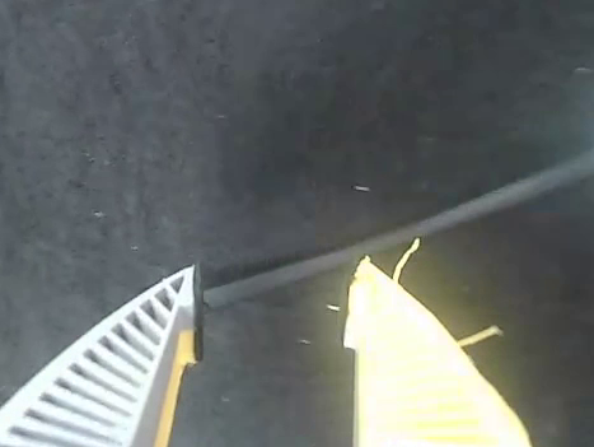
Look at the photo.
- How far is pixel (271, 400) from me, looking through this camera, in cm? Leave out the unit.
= 17
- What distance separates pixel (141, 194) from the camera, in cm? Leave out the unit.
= 15
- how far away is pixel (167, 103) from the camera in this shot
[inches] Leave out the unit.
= 6
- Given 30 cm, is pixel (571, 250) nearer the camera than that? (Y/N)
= Y
